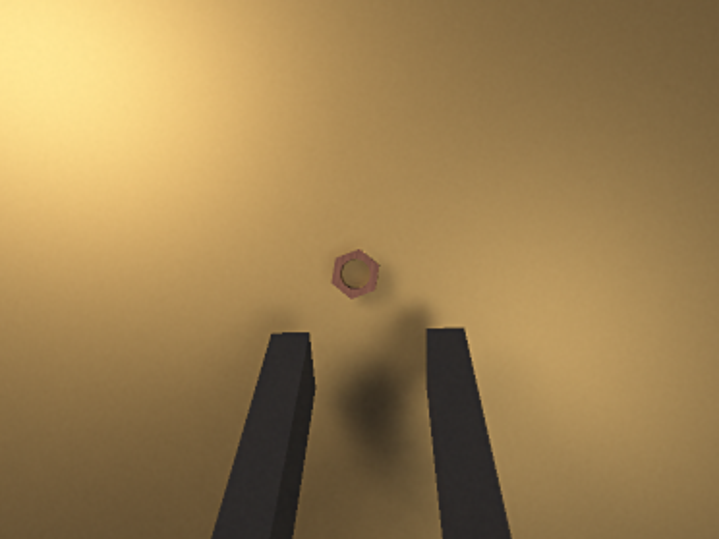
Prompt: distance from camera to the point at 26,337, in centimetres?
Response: approx. 17.7 centimeters

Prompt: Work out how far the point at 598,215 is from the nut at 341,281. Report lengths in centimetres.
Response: approx. 8.0 centimeters

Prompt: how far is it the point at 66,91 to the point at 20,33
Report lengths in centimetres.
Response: approx. 2.3 centimeters

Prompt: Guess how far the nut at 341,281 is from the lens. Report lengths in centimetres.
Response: approx. 16.4 centimeters

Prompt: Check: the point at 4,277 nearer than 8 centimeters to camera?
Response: no

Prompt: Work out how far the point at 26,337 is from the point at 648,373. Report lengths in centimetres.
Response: approx. 18.8 centimeters

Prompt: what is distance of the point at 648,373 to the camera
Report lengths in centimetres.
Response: approx. 16.5 centimeters

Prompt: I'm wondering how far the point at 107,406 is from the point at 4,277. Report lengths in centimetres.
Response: approx. 5.0 centimeters

